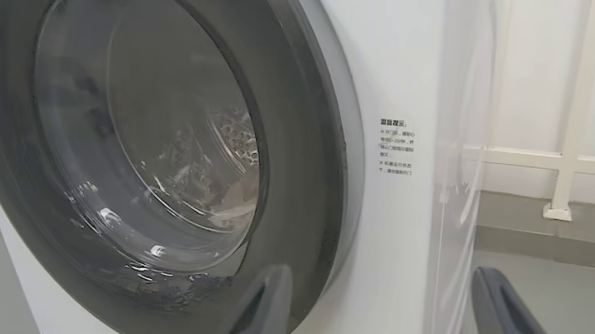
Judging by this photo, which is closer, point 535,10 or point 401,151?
point 401,151

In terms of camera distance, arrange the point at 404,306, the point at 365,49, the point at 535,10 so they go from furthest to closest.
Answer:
the point at 535,10
the point at 404,306
the point at 365,49

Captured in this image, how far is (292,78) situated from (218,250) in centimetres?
25.2

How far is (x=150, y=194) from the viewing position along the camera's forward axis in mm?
588

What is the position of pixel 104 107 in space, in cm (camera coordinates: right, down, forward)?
(-22.0, -6.7, 57.4)

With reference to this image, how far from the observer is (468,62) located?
42.0cm

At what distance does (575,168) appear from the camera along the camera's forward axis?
3.295ft

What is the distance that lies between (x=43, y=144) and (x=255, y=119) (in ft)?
0.959

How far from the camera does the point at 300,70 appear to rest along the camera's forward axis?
0.343 metres

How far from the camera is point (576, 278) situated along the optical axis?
3.175 ft

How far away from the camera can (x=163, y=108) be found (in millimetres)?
523

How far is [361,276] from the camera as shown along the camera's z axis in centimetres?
42.1

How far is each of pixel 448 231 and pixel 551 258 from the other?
0.770 m

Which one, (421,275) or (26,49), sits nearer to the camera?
(421,275)

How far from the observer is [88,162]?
1.898ft

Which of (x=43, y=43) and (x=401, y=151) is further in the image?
(x=43, y=43)

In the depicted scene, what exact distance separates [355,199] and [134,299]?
293mm

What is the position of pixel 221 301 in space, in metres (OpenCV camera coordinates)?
(-0.073, 0.134, 0.461)

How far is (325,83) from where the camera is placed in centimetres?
34.8

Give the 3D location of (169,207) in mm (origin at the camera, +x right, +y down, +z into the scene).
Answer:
(-152, 51, 583)

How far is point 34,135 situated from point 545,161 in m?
0.991

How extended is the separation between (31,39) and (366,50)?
353mm

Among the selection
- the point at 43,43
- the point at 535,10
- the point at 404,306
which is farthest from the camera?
the point at 535,10
